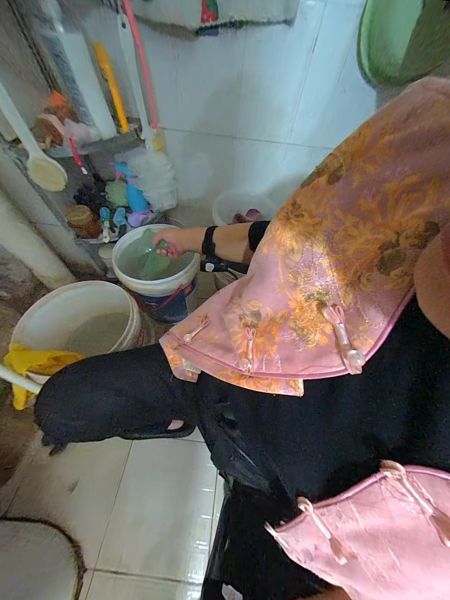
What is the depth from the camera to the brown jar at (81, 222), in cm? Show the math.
Edge pixels: (71, 205), (95, 238)
Real size across the view ≈ 15.9 cm
Size in pixels = √((95 - 71)² + (238 - 205)²) = 41 px
Focal length ≈ 200 px
Depth = focal length × real size / size in pixels = 200 × 15.9 / 41 = 77.6 cm
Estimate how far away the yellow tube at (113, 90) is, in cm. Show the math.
Edge pixels: (97, 42), (127, 132)
Real size across the view ≈ 28.5 cm
Size in pixels = √((127 - 97)² + (132 - 42)²) = 95 px
Depth = focal length × real size / size in pixels = 200 × 28.5 / 95 = 60.0 cm
